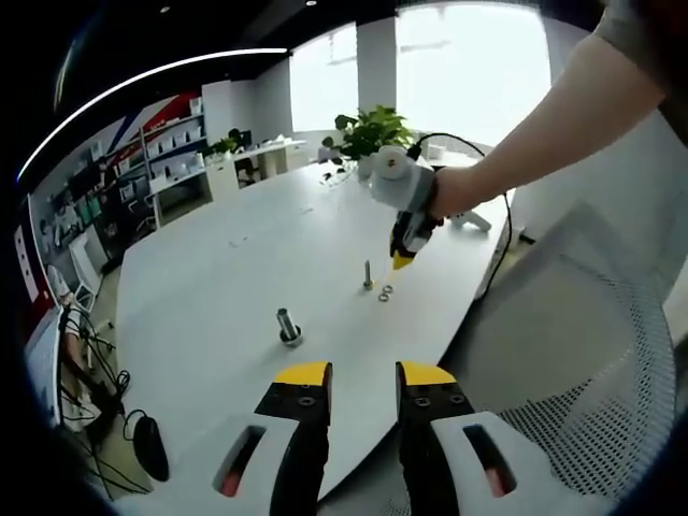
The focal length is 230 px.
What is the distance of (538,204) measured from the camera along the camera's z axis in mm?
1739

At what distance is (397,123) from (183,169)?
3092 millimetres

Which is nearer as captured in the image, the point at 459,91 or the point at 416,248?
the point at 416,248

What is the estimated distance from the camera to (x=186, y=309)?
0.38 meters

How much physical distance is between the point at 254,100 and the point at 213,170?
341.5 centimetres

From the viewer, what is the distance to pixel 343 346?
0.32 metres

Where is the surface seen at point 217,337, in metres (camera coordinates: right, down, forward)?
(-0.249, 0.130, 0.325)

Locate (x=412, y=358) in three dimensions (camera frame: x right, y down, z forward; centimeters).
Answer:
(7.4, 13.6, 29.8)

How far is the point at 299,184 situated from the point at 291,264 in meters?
0.66

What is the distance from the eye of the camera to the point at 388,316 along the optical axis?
0.36 metres

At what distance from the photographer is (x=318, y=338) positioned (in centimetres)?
33.2

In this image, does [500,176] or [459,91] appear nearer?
[500,176]

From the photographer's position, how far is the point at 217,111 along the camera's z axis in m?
3.67

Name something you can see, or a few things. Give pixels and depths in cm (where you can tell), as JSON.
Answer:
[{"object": "mesh chair", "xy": [581, 398]}, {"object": "potted plant", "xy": [371, 131], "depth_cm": 87.3}]

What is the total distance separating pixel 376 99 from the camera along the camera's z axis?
2.32 m

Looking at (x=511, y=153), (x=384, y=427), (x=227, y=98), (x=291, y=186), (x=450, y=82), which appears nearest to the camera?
(x=511, y=153)

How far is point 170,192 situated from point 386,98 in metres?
4.54

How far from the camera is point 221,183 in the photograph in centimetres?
250.2
